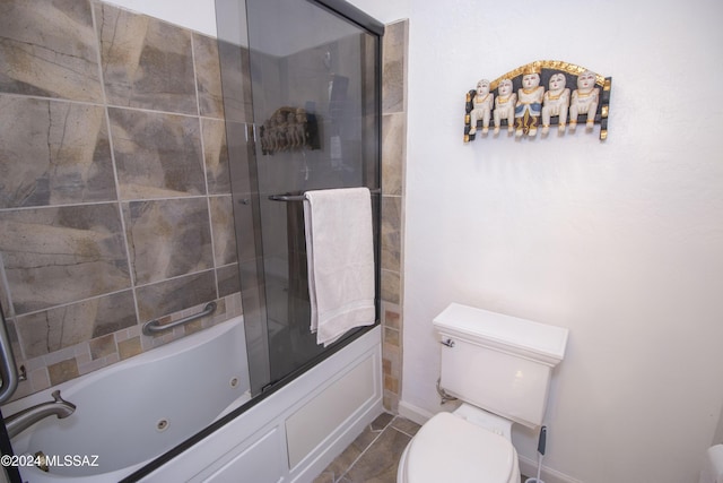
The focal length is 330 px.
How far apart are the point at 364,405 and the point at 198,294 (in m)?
1.06

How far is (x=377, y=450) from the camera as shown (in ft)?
5.53

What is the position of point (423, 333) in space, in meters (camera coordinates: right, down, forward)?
(0.32, 0.48, 1.71)

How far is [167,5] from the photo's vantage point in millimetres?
1296

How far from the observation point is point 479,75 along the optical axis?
132 cm

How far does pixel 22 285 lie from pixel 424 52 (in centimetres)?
174

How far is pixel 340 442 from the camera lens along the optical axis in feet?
5.42

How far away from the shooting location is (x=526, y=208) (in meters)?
1.32

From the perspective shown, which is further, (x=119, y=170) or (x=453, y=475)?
(x=119, y=170)

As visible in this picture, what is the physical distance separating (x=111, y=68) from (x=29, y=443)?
4.25 feet

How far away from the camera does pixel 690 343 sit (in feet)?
3.61

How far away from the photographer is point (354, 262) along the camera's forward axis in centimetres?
145

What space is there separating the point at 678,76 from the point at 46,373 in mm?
2299

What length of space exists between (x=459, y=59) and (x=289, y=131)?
762mm

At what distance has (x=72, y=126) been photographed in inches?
44.1

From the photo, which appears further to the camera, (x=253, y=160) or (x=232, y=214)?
(x=232, y=214)

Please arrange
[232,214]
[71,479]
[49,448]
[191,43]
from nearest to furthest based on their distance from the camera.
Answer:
[71,479] → [49,448] → [191,43] → [232,214]

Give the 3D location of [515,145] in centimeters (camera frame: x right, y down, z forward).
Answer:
(61, -38, 130)

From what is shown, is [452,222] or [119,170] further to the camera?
[452,222]

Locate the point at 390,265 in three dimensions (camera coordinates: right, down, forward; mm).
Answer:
(153, 126, 1743)

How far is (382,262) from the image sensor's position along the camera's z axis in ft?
5.79

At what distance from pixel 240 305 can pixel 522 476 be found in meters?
1.60

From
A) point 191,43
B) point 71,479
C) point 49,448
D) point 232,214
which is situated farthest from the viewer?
point 232,214
